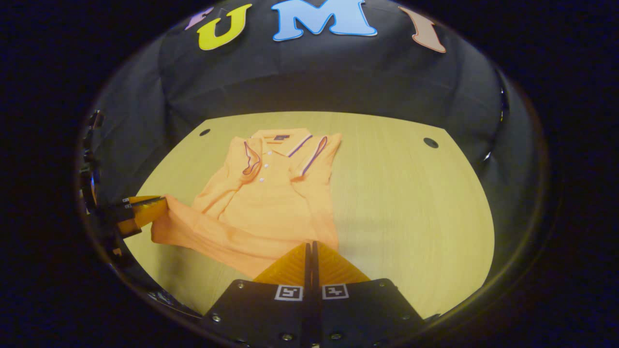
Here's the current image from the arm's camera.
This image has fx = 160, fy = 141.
depth to the collar seen at x=285, y=145	387 mm
the collar seen at x=285, y=145 ↔ the point at x=306, y=152 distance	74 mm
less depth (the point at x=221, y=190 vs the point at x=191, y=158)	the point at x=221, y=190
closest between the point at x=308, y=215 and the point at x=279, y=175	the point at x=308, y=215
measured depth of the point at x=360, y=92	444 mm
the point at x=360, y=92 ↔ the point at x=308, y=215 distance	486 mm
the point at x=306, y=152 depth estimate	346 mm
the point at x=343, y=282 depth	76 mm
